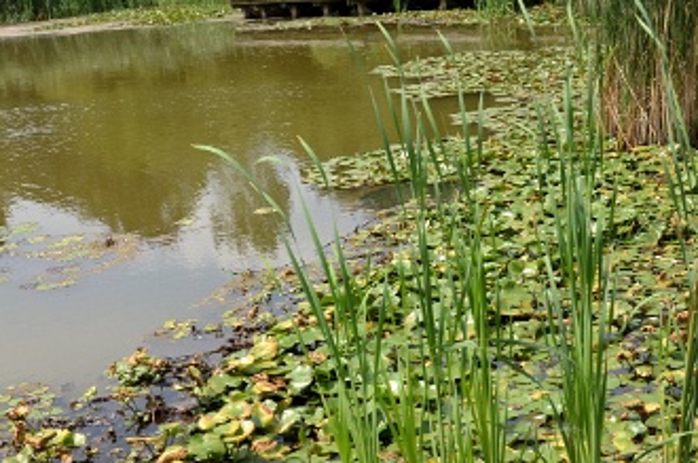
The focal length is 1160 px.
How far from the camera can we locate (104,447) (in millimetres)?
3240

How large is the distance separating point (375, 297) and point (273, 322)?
0.36 metres

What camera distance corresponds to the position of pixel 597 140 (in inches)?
121

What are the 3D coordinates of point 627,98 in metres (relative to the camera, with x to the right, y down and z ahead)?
(1.28, -0.62, 5.27)

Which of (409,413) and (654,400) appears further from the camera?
(654,400)

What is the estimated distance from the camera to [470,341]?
2.25 meters

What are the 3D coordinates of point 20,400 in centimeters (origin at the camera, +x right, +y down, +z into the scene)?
(-99, 52, 367)

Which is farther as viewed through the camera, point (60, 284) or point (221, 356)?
point (60, 284)

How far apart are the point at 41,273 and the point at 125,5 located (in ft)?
43.8

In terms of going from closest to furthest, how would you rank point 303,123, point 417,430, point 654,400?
1. point 417,430
2. point 654,400
3. point 303,123

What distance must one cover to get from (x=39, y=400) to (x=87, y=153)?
4059 mm

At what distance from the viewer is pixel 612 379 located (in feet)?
10.2

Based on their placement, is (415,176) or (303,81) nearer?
(415,176)

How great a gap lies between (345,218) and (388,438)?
251 centimetres

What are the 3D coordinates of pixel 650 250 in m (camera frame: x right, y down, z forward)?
(1.09, 0.07, 4.09)

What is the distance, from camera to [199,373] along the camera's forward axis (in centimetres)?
360

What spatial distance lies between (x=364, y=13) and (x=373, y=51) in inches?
136

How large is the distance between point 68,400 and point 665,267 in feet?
6.44

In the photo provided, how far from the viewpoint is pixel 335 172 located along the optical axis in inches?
242

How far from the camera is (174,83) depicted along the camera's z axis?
33.1 feet

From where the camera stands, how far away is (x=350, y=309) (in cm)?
230

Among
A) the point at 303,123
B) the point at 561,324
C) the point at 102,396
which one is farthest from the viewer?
the point at 303,123

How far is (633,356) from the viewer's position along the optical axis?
3.23 metres
